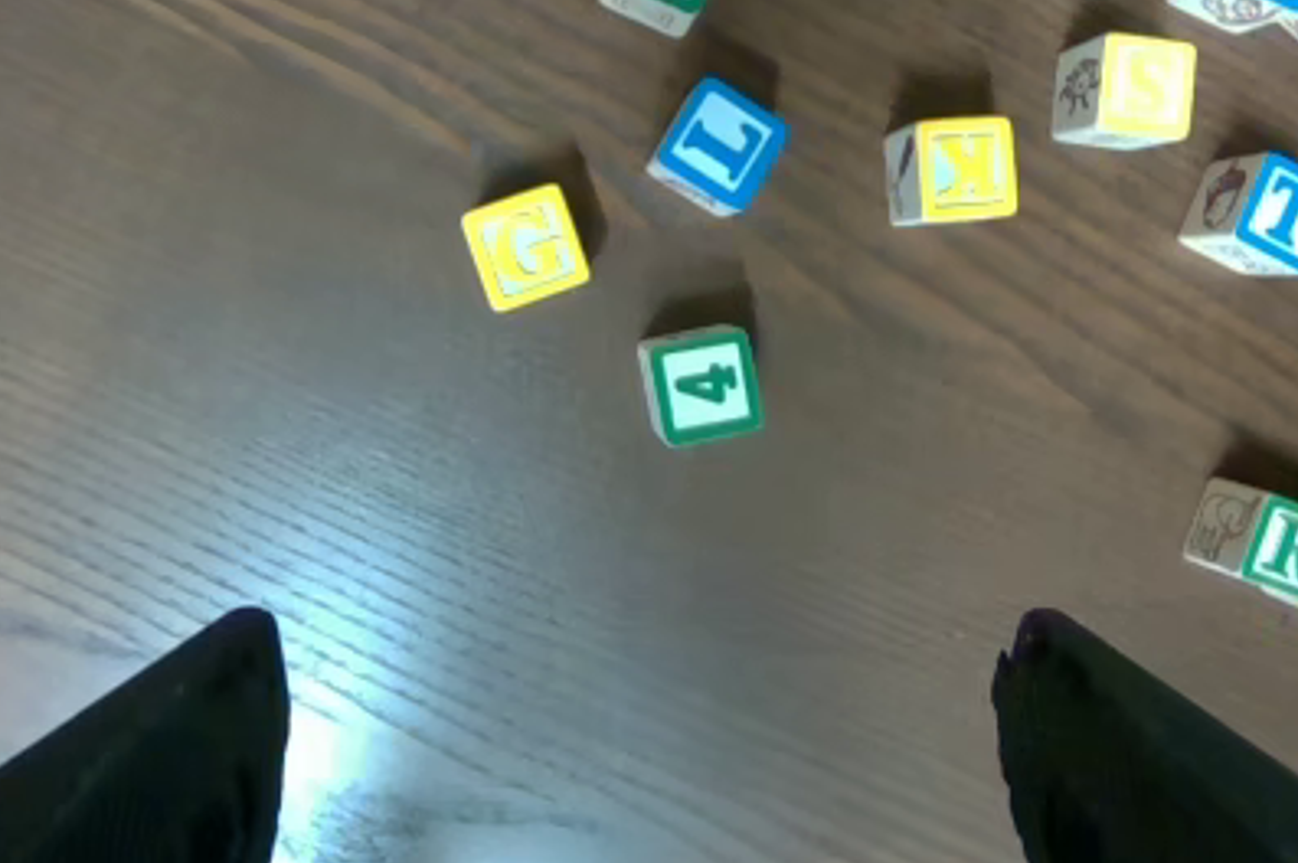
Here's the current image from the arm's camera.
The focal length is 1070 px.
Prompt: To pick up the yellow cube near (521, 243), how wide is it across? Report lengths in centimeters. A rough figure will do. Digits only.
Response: 3

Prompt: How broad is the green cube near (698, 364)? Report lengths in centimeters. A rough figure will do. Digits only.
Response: 3

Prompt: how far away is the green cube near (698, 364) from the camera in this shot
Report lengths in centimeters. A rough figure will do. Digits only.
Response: 31

